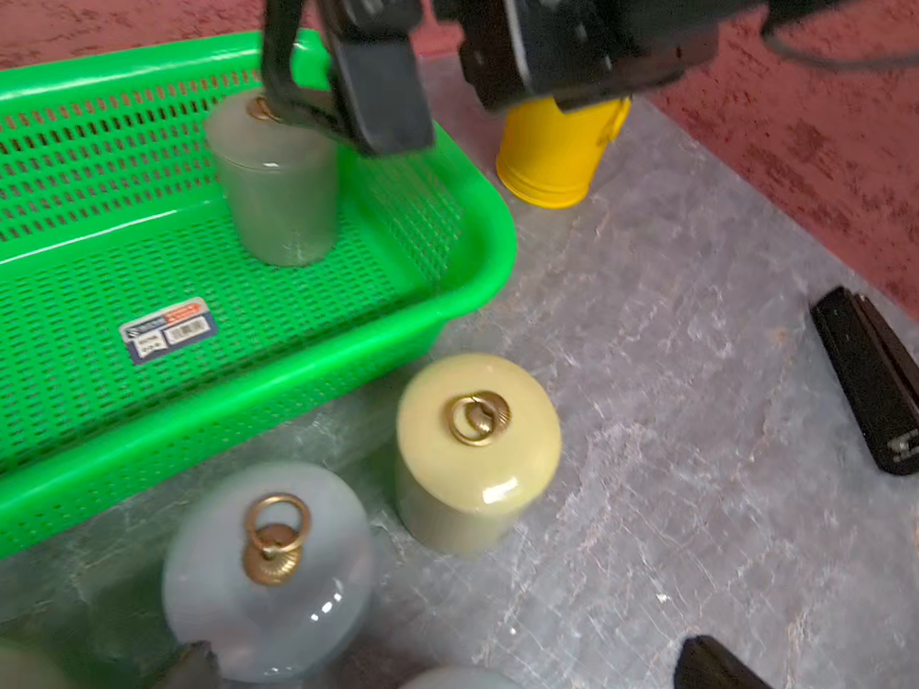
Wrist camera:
### Moving forward 20 centimetres along where it's aimed, does the hand stay short of the yellow pencil bucket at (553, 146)?
yes

### left shift needed to align gripper with the yellow pencil bucket?
no

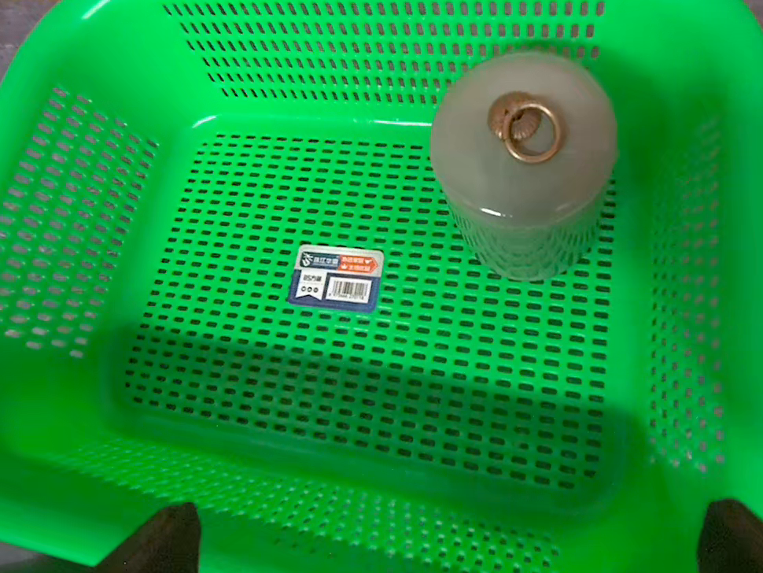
### Moving forward 50 centimetres along where it's aimed, does the hand stay short of the small sticker at (337, 275)?
no

### left shift needed to align gripper with the small sticker at (337, 275)?
yes

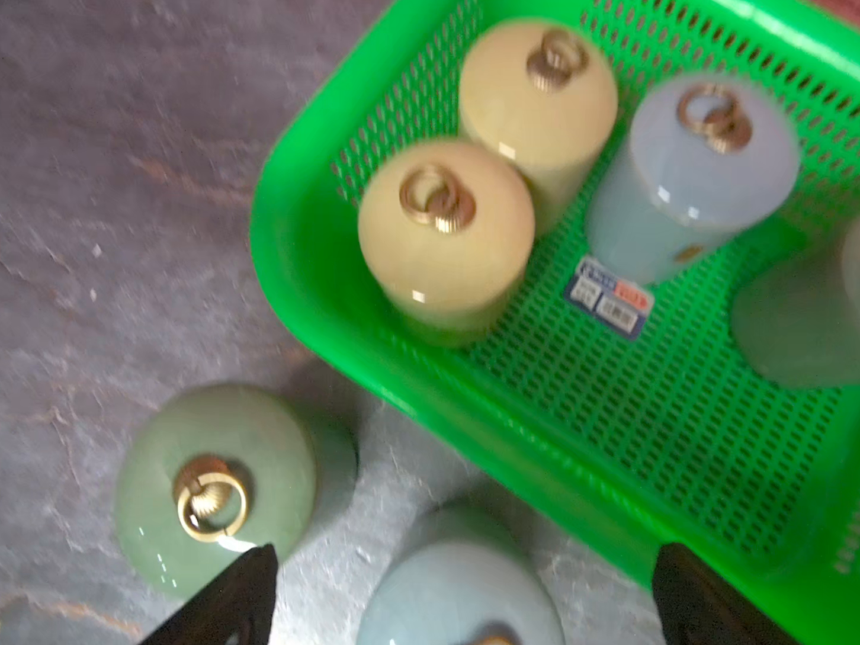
### Moving forward 7.5 centimetres along where it's aimed, does the hand stay short of the jade-green canister at (238, 470)?
no

### left shift needed to align gripper with the green basket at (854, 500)?
no

